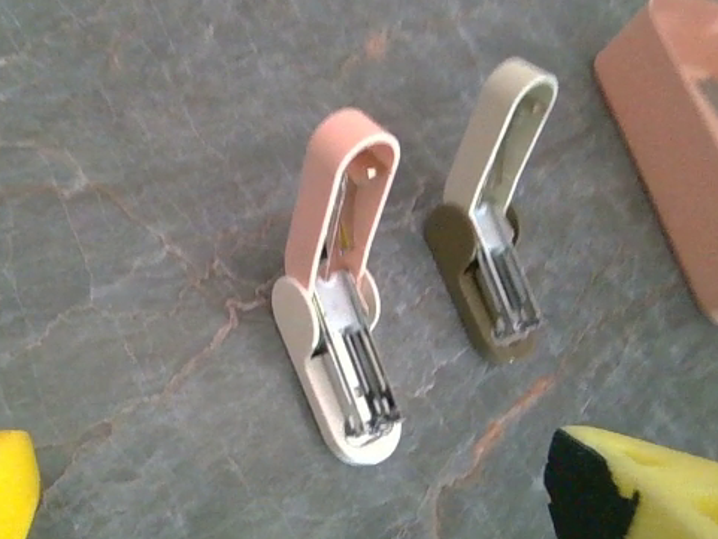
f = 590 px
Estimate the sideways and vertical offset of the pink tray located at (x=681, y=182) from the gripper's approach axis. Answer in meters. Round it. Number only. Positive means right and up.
[0.20, -0.03]

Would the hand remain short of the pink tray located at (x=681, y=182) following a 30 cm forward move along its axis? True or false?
false

